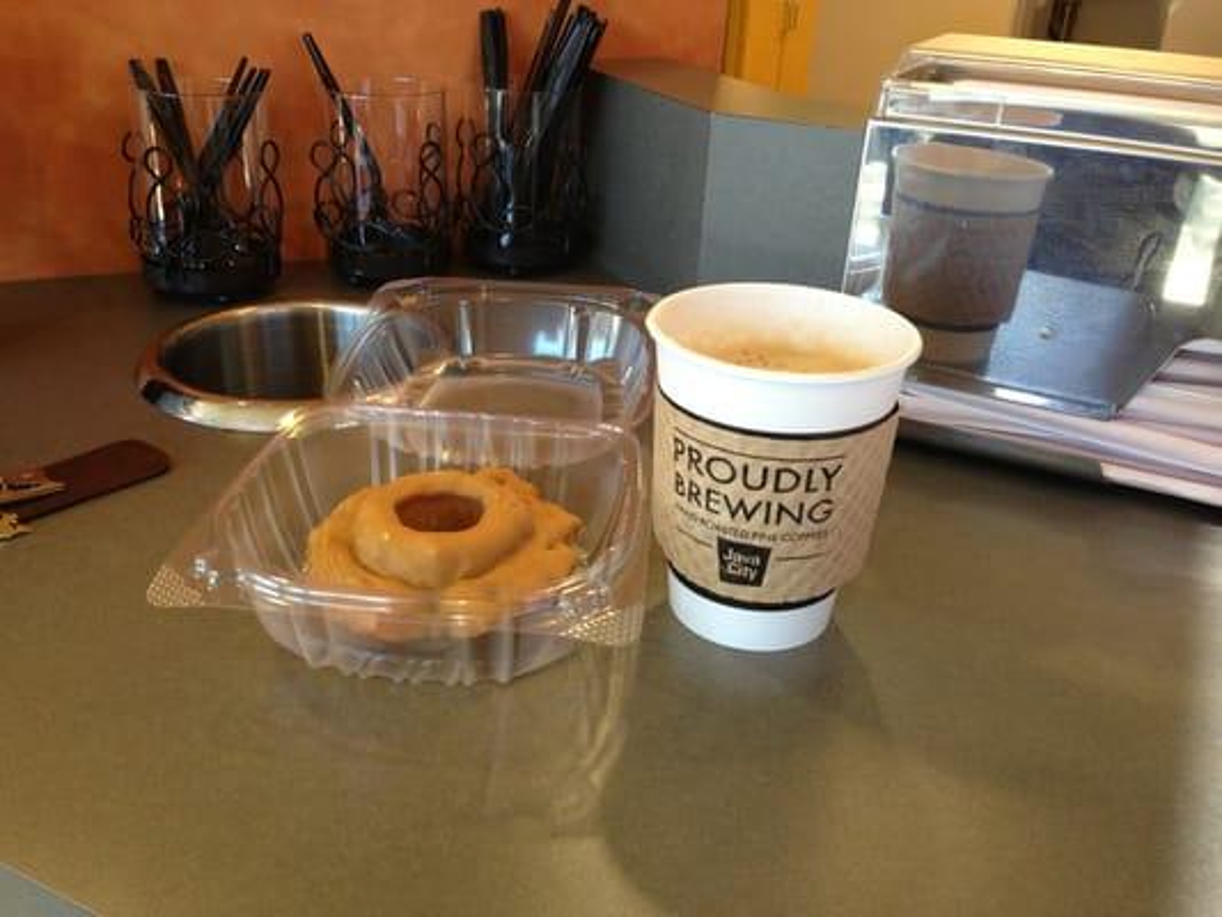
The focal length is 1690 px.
- Estimate depth: the clear plastic clamshell container near (420, 622).
[A] 15.6 cm [B] 29.2 cm [C] 54.5 cm [D] 8.4 cm
- [C] 54.5 cm
- Quick one: depth of the white paper coffee cup near (771, 455)?
[A] 54.3 cm [B] 345.4 cm [C] 186.5 cm [D] 100.7 cm
- [A] 54.3 cm
- Say the depth of the maple glazed donut near (443, 544).
[A] 123.2 cm [B] 56.3 cm
- [B] 56.3 cm
- How far away does the open lid of plastic container near (503, 349) sit from the point where this was shot?
[A] 81.9 cm [B] 139.3 cm [C] 236.9 cm
- [A] 81.9 cm
- Relative to the camera, is the point at (1163, 434) nearer than the point at (416, 670)?
[A] No [B] Yes
- [A] No
- depth of the point at (354, 294)
[A] 53.2 cm [B] 86.6 cm
- [B] 86.6 cm
